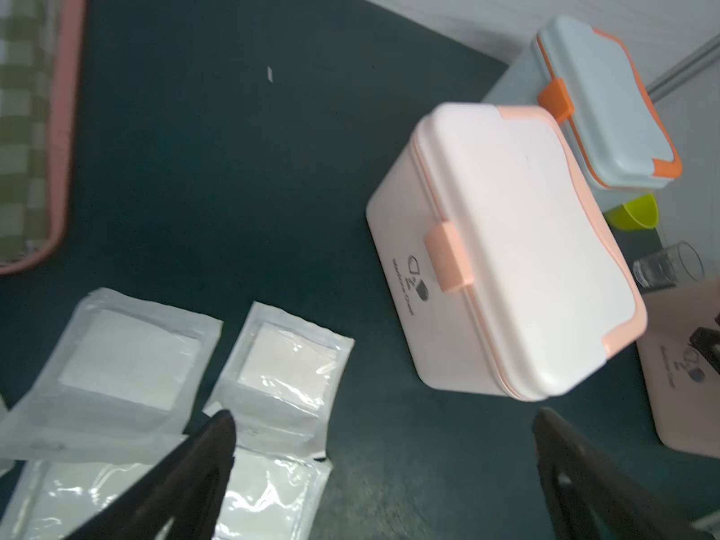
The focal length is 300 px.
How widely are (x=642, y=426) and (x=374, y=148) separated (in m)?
0.52

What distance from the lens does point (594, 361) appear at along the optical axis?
0.671ft

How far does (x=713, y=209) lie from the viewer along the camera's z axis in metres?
0.52

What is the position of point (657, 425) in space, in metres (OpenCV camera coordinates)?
(0.425, 0.207, 0.401)

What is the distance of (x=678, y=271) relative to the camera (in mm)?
459

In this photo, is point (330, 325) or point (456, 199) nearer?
point (456, 199)

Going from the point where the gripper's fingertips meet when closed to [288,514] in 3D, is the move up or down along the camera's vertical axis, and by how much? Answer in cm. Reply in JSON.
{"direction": "down", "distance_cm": 13.0}

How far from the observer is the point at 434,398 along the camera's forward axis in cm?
31.1

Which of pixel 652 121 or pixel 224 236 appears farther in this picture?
pixel 652 121

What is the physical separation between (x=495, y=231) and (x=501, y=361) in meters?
0.09

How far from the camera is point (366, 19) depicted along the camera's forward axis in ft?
1.48

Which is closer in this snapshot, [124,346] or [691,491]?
[124,346]

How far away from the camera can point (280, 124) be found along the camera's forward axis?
348 mm

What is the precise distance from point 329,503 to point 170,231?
0.26 meters

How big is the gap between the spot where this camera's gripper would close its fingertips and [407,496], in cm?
23.4

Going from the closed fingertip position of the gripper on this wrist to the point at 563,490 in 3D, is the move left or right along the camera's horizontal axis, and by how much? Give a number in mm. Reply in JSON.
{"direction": "right", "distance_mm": 48}

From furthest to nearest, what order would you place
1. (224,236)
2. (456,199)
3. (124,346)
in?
(224,236) > (124,346) > (456,199)

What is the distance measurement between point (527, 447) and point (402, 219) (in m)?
0.28

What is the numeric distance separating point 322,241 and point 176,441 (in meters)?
0.20

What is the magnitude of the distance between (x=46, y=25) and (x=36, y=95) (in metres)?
0.07

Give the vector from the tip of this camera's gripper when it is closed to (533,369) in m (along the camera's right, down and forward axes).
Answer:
(0.106, 0.013, 0.095)

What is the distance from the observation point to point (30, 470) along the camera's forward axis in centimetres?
21.2

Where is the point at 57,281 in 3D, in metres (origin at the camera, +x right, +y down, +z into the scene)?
(-0.225, 0.007, 0.246)

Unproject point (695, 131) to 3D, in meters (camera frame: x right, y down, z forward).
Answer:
(0.679, -0.262, 0.550)

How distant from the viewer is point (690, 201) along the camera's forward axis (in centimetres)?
55.7

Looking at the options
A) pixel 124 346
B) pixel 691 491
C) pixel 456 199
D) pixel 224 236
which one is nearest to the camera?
pixel 456 199

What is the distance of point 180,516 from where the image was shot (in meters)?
0.08
